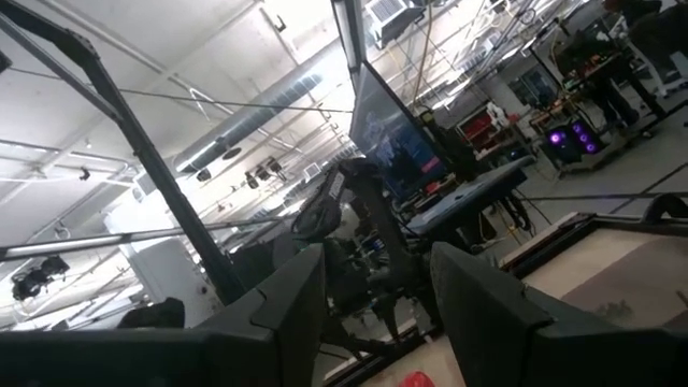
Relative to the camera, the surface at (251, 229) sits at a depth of 4.8 m.
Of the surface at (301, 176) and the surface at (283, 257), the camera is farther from the surface at (301, 176).
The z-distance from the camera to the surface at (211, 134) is 3.8 m.
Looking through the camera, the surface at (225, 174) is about 4.8 m away.
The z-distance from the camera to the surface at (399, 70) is 4.6 m.
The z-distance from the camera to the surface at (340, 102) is 4.7 m.
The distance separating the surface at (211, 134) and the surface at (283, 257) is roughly 3.6 m.
